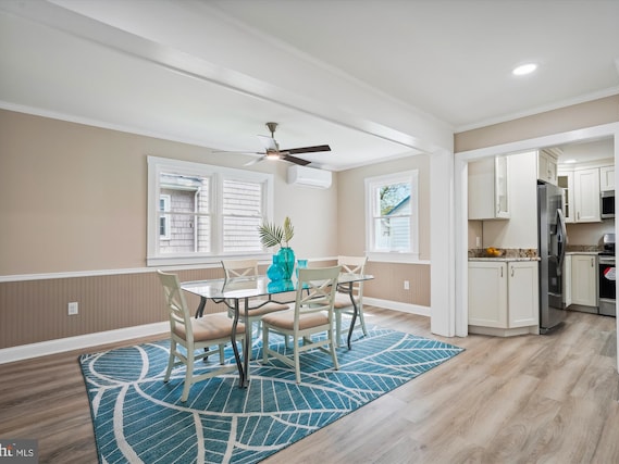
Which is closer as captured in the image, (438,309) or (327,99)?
(327,99)

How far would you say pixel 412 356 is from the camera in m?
3.32

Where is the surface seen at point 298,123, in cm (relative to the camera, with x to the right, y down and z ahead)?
(-12, -123, 383)

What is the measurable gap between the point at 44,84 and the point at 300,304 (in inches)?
113

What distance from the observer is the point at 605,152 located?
5150 mm

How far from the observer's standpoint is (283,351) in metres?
3.43

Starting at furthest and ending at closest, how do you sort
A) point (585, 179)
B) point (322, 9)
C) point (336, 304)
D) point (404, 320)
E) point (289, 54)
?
point (585, 179) → point (404, 320) → point (336, 304) → point (289, 54) → point (322, 9)

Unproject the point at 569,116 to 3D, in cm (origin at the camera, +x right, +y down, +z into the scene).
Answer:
(251, -111, 325)

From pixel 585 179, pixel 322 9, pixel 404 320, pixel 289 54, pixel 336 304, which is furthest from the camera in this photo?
pixel 585 179

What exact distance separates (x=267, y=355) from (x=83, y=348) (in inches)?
81.1

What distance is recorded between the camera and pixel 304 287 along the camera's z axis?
282 centimetres

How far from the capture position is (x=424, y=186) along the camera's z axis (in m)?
5.09

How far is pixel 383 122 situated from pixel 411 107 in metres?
0.52

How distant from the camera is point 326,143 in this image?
185 inches

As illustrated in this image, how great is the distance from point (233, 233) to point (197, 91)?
7.47ft

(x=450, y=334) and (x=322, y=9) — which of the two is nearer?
(x=322, y=9)

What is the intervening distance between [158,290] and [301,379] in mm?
2368

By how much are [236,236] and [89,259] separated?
1848 millimetres

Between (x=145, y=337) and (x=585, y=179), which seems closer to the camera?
(x=145, y=337)

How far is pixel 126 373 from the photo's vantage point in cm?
294

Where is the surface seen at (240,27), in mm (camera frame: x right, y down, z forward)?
(-429, -1282, 2117)

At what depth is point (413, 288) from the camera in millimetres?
5168

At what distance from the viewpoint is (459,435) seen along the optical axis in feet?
6.70
